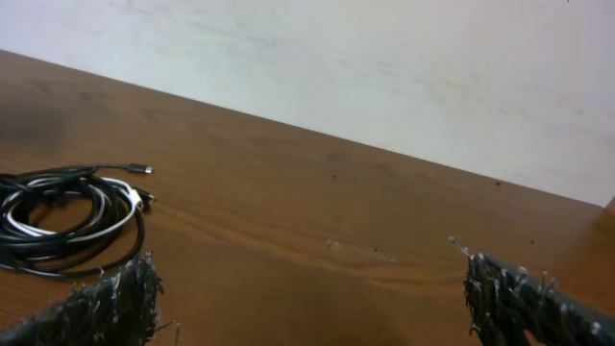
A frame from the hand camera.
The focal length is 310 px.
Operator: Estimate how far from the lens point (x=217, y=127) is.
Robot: That's 21.2 in.
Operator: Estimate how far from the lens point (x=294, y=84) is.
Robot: That's 22.7 in.
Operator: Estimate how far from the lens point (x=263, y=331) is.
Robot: That's 9.8 in.
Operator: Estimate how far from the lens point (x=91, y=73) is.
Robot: That's 24.5 in.
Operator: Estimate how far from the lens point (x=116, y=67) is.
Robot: That's 24.1 in.
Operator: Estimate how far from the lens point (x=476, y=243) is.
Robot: That's 16.3 in.
